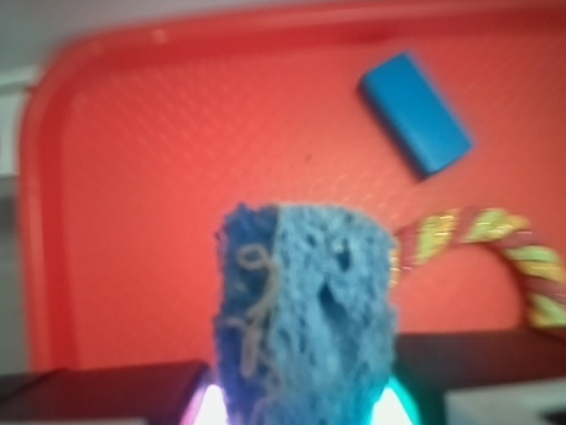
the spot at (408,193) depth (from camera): 20 cm
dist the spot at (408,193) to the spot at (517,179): 6 cm
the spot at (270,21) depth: 20 cm
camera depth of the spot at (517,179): 20 cm
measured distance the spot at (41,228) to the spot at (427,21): 22 cm
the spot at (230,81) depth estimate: 21 cm
